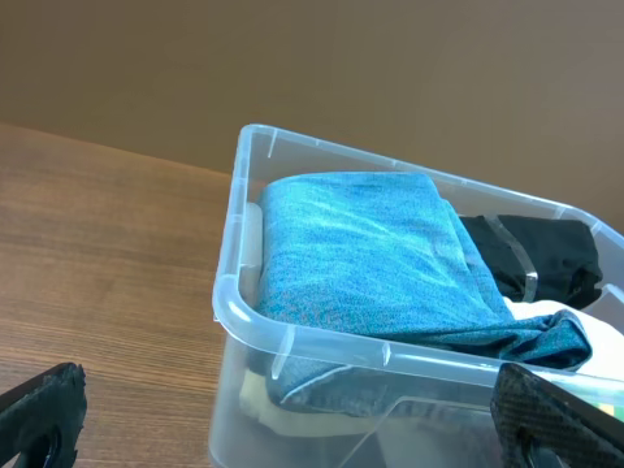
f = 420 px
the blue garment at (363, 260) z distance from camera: 27 cm
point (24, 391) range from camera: 7 cm
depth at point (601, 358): 32 cm
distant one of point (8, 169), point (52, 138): Point (52, 138)
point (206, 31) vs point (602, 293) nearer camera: Point (602, 293)
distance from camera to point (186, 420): 27 cm
